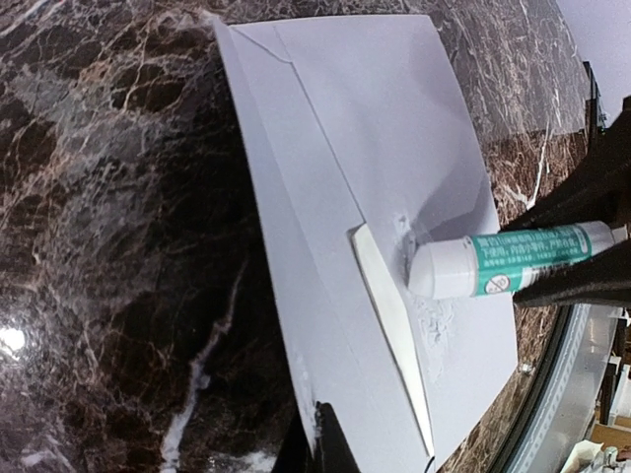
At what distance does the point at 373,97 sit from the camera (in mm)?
116

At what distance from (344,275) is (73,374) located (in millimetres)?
86

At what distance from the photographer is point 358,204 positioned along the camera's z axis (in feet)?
0.366

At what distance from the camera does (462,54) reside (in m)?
0.152

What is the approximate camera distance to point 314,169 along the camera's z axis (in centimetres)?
10.3

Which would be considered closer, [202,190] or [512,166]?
[202,190]

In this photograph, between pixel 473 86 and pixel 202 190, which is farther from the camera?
pixel 473 86

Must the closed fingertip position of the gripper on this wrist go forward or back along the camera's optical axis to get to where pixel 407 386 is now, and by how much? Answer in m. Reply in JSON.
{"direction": "forward", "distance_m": 0.035}

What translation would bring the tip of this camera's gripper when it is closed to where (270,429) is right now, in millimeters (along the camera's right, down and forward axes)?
(-14, 8, 4)

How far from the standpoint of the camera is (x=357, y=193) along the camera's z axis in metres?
0.111

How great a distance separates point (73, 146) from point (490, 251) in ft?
0.427

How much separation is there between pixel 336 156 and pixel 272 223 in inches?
1.23

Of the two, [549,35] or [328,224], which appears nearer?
[328,224]

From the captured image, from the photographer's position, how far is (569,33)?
330 millimetres

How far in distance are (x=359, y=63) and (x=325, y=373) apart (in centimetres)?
11.0

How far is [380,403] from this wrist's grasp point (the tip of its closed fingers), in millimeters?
39

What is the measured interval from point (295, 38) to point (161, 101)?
0.050 m

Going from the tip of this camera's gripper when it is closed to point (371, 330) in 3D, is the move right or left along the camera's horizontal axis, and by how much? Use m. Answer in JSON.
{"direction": "right", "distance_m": 0.020}

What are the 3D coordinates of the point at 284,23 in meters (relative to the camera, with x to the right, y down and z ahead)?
(-0.008, -0.071, 0.097)

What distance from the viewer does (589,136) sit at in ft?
1.060

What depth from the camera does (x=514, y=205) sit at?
0.584ft

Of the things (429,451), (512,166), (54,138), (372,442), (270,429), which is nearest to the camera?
(54,138)

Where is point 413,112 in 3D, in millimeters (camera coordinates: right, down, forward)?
(43, -51, 127)

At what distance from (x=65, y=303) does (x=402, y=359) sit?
0.385 ft

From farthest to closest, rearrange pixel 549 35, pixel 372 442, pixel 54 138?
1. pixel 549 35
2. pixel 372 442
3. pixel 54 138

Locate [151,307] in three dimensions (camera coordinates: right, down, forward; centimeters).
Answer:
(-4.0, 1.8, 7.9)

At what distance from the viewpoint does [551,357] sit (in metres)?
0.236
